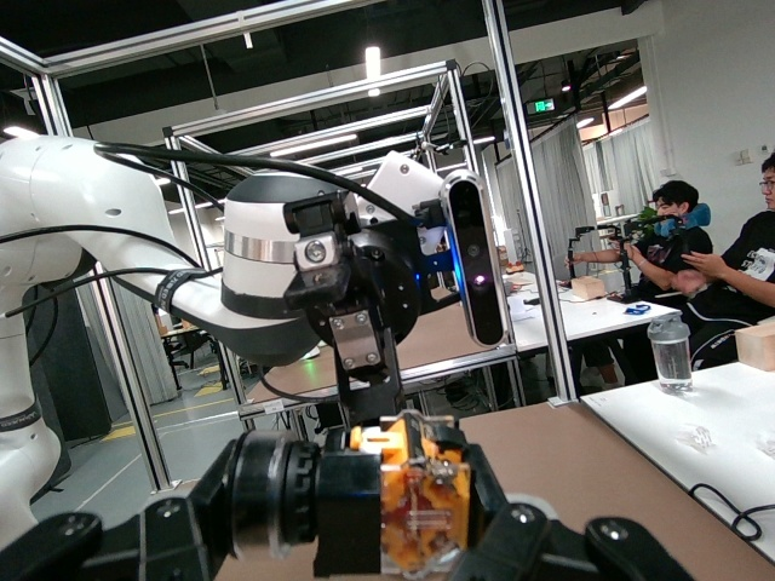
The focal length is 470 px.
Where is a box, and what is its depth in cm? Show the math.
Location: (755, 339)
Endpoints: (755, 326), (755, 367)
Span in pixels = 367 - 326 = 41 px
Actual span ~ 11.4 cm
Depth = focal length * actual span / span in pixels = 470 * 11.4 / 41 = 130.7 cm
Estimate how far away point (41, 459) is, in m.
0.636
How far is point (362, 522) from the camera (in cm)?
12.5
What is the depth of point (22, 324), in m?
0.576
